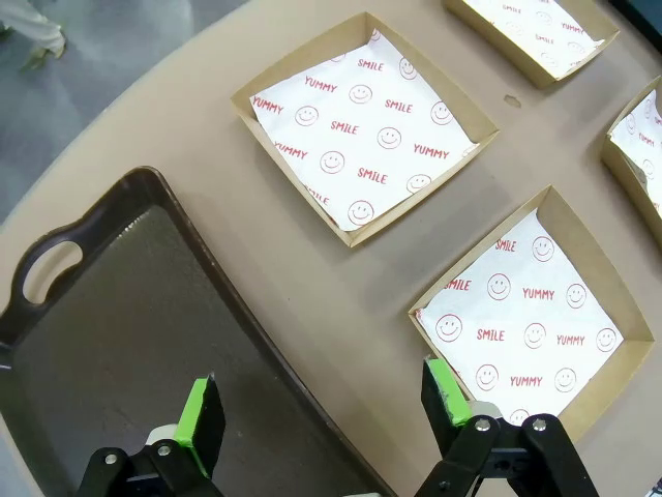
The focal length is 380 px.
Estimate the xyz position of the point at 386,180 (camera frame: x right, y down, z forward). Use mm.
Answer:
(45, -55, 265)

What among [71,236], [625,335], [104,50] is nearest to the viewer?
[625,335]

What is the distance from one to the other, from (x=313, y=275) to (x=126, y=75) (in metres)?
1.124

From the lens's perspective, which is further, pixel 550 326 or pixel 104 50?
pixel 104 50

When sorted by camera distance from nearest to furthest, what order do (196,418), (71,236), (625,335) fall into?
(196,418) < (625,335) < (71,236)

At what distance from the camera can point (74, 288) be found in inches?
10.78

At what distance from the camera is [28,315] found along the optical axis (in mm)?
272

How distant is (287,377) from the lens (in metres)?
0.242

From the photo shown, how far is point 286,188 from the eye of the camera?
272 millimetres

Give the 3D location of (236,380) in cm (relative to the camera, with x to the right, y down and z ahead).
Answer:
(-6.1, 8.6, 24.7)

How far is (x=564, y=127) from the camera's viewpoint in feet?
0.859

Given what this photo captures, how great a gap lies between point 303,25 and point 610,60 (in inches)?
12.59

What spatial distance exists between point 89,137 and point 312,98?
220mm

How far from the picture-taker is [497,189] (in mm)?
258

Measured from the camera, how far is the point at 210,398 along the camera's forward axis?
11.8cm

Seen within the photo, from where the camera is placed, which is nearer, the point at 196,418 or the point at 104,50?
the point at 196,418

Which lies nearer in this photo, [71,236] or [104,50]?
[71,236]

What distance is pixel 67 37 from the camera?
1.054 m

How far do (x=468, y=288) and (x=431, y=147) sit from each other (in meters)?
0.108

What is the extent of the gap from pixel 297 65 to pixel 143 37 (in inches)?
43.23

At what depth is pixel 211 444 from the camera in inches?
4.18

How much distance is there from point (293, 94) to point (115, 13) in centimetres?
133.1

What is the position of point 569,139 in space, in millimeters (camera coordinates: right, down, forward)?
(208, -99, 260)
